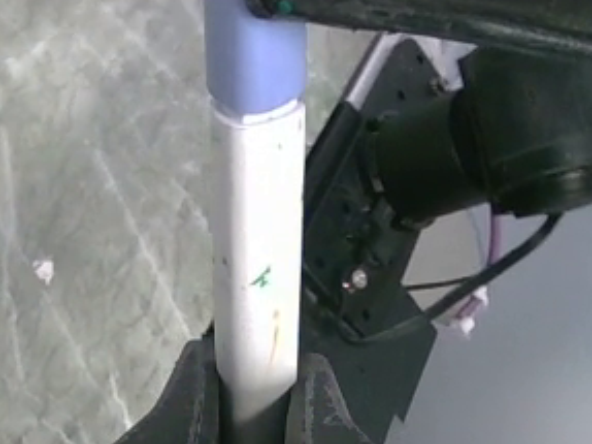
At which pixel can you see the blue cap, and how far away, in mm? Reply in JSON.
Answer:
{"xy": [252, 65], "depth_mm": 95}

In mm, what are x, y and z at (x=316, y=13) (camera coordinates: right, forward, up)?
(2, 91, 23)

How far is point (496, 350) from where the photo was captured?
51.0 cm

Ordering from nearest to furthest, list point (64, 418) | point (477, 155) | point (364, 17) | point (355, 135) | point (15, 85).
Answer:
1. point (364, 17)
2. point (64, 418)
3. point (15, 85)
4. point (477, 155)
5. point (355, 135)

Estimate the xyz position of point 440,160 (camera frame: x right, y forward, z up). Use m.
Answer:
(0.073, 0.411, 0.031)

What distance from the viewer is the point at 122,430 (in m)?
0.309

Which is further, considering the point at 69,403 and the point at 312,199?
the point at 312,199

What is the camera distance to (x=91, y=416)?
0.301 m

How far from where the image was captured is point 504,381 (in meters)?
0.509

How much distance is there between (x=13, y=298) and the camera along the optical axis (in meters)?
0.291

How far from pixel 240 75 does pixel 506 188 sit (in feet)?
0.986

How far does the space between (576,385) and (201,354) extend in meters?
0.509

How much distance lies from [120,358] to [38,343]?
0.036 metres

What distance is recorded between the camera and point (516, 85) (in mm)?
365

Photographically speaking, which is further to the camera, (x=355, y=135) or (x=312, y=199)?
(x=355, y=135)

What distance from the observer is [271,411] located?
0.350ft

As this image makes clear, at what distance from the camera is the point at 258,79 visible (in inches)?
3.77

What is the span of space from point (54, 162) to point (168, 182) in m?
0.055

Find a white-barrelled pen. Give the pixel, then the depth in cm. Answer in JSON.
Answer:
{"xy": [258, 246], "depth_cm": 10.6}
